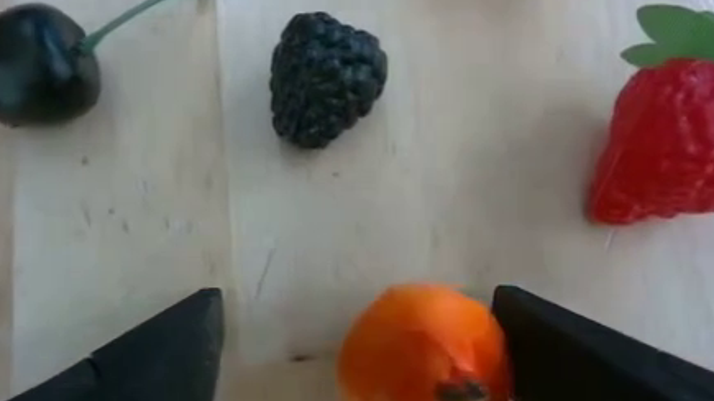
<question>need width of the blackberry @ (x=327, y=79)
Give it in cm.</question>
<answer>Just about 2.2 centimetres.</answer>
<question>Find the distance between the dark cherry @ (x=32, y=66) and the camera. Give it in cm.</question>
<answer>Looks like 9.8 centimetres.</answer>
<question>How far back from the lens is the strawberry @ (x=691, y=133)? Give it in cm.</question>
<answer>The strawberry @ (x=691, y=133) sits about 9.3 centimetres away.</answer>
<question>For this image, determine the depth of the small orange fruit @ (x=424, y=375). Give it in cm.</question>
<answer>Maybe 8.1 centimetres.</answer>
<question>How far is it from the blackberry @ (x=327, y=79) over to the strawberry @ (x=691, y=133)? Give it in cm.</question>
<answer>Roughly 6.5 centimetres.</answer>
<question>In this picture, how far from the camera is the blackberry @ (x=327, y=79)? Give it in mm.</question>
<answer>I'd estimate 102 millimetres.</answer>
